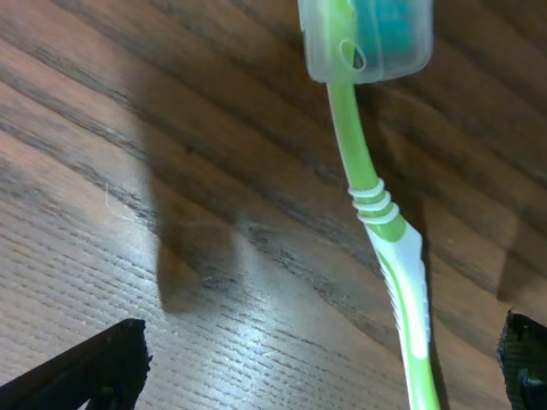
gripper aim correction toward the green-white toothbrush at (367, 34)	right: 1.0 centimetres, up: 7.1 centimetres
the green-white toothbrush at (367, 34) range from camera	6.9 centimetres
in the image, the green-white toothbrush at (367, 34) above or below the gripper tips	above
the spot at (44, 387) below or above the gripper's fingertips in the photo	below
